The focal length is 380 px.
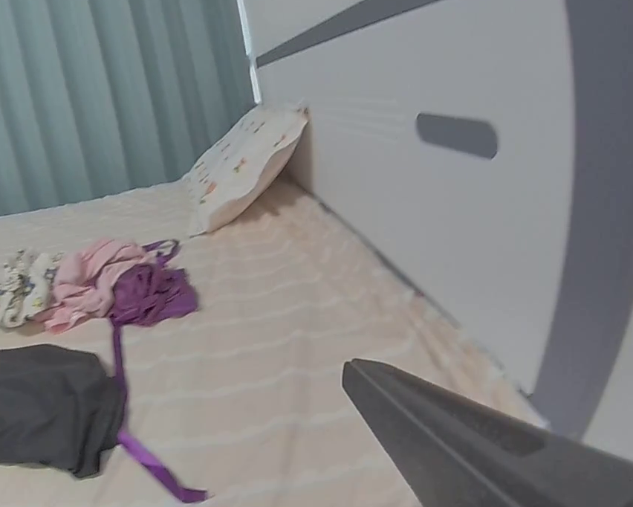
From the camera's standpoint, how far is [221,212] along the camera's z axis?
3.234 feet

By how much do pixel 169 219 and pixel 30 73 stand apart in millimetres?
1239

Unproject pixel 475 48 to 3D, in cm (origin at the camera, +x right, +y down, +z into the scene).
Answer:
(17.4, -19.2, 36.9)

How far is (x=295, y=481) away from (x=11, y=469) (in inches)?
12.48

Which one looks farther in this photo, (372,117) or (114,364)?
(372,117)

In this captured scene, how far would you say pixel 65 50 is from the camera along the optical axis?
55.63 inches

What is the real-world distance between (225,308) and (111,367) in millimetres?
220

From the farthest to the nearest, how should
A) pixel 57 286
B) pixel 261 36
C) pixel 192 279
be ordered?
pixel 261 36, pixel 192 279, pixel 57 286

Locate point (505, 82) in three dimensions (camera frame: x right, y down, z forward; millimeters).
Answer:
(187, -146, 348)

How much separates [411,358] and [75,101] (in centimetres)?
184.3

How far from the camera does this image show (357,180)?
78.5cm

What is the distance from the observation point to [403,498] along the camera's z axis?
1.154 ft

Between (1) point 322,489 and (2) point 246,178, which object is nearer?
(1) point 322,489

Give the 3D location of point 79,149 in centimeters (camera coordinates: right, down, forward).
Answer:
(-116.2, -50.8, 163.0)

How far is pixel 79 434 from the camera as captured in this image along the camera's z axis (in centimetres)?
37.0

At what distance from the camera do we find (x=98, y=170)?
5.603ft

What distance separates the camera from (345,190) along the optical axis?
0.854 meters

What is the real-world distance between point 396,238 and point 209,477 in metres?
0.454

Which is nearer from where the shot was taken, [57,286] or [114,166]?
[57,286]

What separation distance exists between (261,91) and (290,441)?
1.342 m

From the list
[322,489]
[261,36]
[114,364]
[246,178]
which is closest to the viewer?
[322,489]

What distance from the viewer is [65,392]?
16.24 inches

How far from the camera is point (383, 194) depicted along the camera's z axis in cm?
68.1
